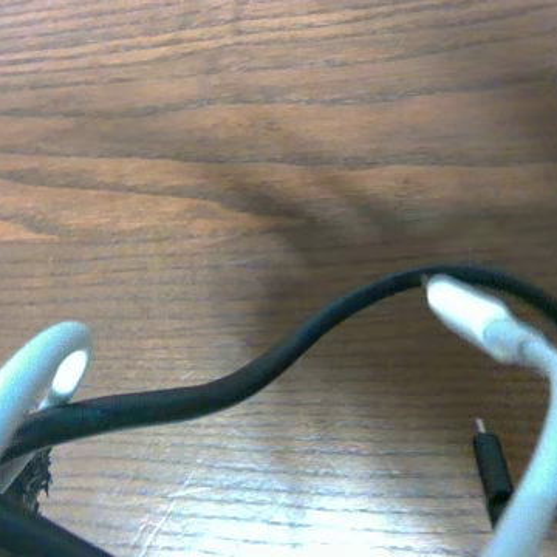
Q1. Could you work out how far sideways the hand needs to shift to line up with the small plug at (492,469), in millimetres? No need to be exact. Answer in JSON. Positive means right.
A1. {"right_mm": 60}

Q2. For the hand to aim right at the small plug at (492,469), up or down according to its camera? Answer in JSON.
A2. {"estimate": "down"}

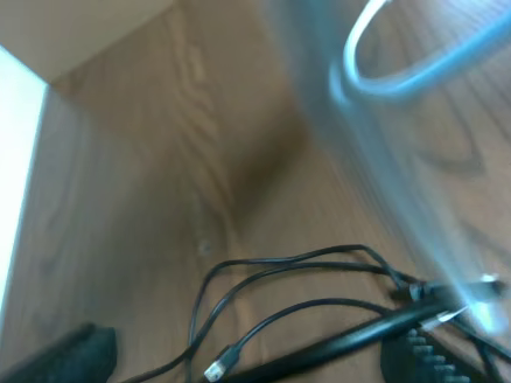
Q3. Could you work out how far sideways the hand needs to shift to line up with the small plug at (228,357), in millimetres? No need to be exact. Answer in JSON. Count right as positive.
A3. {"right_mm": -19}

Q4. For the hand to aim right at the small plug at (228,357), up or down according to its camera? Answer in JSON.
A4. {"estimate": "down"}

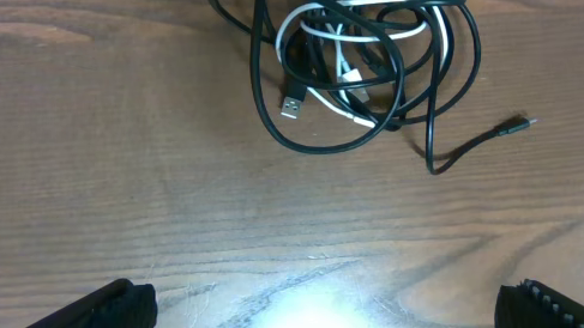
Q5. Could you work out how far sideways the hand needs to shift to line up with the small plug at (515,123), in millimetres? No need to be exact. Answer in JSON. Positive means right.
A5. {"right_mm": 152}

